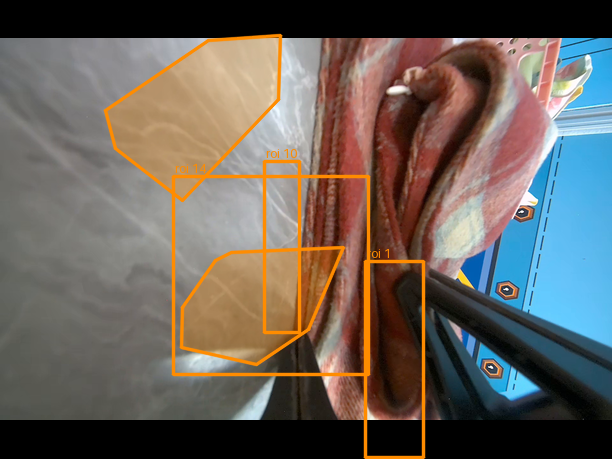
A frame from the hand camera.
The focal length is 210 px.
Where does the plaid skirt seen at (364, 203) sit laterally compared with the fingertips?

3.1 cm right

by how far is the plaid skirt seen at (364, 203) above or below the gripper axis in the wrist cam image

5.3 cm up

